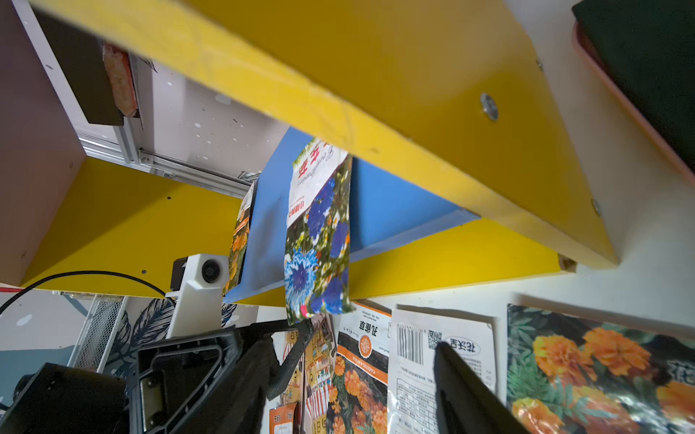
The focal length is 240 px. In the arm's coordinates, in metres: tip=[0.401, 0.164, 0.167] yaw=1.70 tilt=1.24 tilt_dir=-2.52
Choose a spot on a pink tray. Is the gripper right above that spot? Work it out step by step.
Pink tray: pixel (582, 44)
Where the gripper would land: (525, 360)
Error right in the picture: about 0.109 m
Error up in the picture: about 0.190 m
Picture right, in the arm's axes = (cos(yaw), sin(yaw)) = (cos(1.70), sin(1.70)) = (-0.129, 0.992)
Picture up, in the arm's axes = (-sin(yaw), cos(yaw)) = (-0.992, -0.129)
Move = error right * picture right + error up * picture up = 0.109 * (-0.129, 0.992) + 0.190 * (-0.992, -0.129) = (-0.203, 0.084) m
New position = tip + move = (0.401, 0.164) + (-0.203, 0.084) = (0.198, 0.248) m
Distance to move = sqrt((-0.203)^2 + 0.084^2) = 0.220 m
Lined up (within 0.02 m)? 0.220 >= 0.02, so no
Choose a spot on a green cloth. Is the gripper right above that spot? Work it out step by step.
Green cloth: pixel (611, 23)
Where the gripper would land: (525, 360)
Error right in the picture: about 0.125 m
Error up in the picture: about 0.187 m
Picture right, in the arm's axes = (cos(yaw), sin(yaw)) = (cos(1.70), sin(1.70)) = (-0.129, 0.992)
Picture up, in the arm's axes = (-sin(yaw), cos(yaw)) = (-0.992, -0.129)
Move = error right * picture right + error up * picture up = 0.125 * (-0.129, 0.992) + 0.187 * (-0.992, -0.129) = (-0.202, 0.100) m
New position = tip + move = (0.401, 0.164) + (-0.202, 0.100) = (0.199, 0.264) m
Distance to move = sqrt((-0.202)^2 + 0.100^2) = 0.225 m
Lined up (within 0.02 m)? 0.225 >= 0.02, so no
